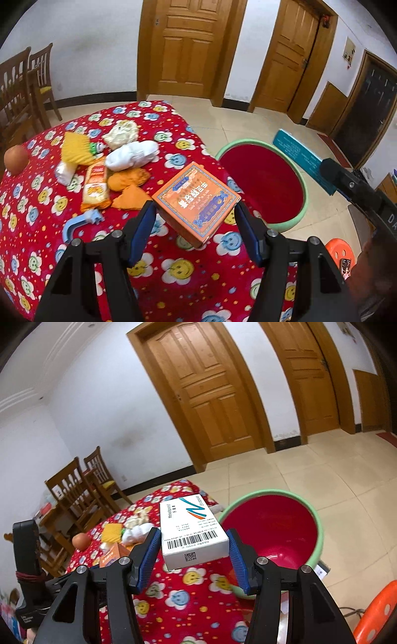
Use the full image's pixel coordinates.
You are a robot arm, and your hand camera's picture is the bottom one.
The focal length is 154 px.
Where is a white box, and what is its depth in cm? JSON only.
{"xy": [192, 530], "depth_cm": 11.6}
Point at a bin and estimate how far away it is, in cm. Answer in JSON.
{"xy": [275, 532], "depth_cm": 37.9}
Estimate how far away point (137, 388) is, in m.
1.355
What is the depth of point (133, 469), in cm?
203.8
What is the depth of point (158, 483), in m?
2.096
